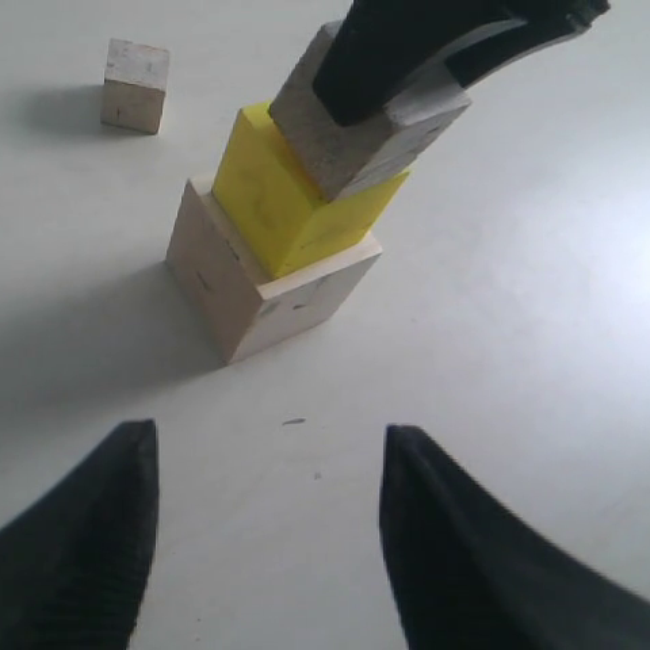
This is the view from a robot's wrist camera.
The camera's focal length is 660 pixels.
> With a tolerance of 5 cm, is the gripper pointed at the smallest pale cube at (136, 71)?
no
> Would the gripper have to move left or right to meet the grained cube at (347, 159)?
right
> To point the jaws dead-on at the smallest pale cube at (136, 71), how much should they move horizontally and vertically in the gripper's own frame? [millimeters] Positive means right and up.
(-88, 56)
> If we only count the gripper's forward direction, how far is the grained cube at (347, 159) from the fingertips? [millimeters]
160
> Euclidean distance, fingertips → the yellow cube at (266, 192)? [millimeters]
197
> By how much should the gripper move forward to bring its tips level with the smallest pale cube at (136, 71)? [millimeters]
349
